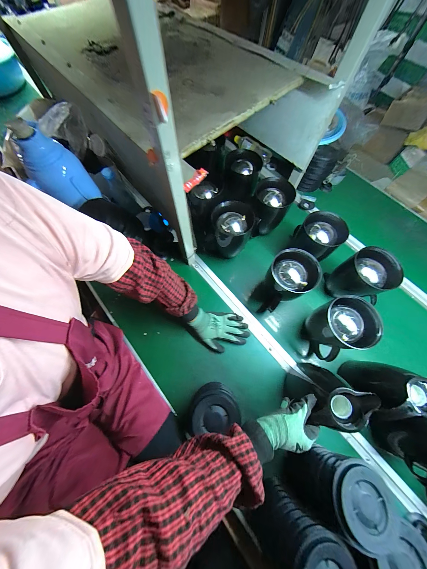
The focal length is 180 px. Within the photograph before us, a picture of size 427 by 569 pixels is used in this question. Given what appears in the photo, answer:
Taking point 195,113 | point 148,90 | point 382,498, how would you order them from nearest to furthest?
point 148,90 < point 382,498 < point 195,113

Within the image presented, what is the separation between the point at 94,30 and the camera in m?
0.562

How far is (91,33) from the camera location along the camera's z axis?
57.5cm

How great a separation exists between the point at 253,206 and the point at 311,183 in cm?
36.1

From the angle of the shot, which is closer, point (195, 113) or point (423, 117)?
point (195, 113)

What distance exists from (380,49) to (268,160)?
3.878ft

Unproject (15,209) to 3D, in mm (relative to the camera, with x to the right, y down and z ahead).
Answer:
(-194, -73, 182)

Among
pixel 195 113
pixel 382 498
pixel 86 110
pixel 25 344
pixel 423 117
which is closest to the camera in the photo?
pixel 25 344

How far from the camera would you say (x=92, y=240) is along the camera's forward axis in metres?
0.263

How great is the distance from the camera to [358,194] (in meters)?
0.758

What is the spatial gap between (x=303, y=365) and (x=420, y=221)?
72.2 cm

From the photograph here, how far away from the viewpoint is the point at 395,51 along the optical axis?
120.4cm

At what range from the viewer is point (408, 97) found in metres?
1.369

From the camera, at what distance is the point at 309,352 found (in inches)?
22.89

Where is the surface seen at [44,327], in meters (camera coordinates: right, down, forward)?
(-0.199, 0.051, 0.218)

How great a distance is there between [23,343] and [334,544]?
1.872 feet

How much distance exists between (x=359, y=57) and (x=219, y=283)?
64.8 centimetres

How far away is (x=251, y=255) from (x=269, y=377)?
1.463 feet

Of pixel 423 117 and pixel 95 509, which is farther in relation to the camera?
pixel 423 117

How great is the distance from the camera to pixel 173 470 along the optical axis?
265 mm

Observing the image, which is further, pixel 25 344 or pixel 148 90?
pixel 148 90

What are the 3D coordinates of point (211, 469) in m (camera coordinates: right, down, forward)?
(-0.004, 0.276, 0.276)

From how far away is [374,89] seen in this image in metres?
1.452
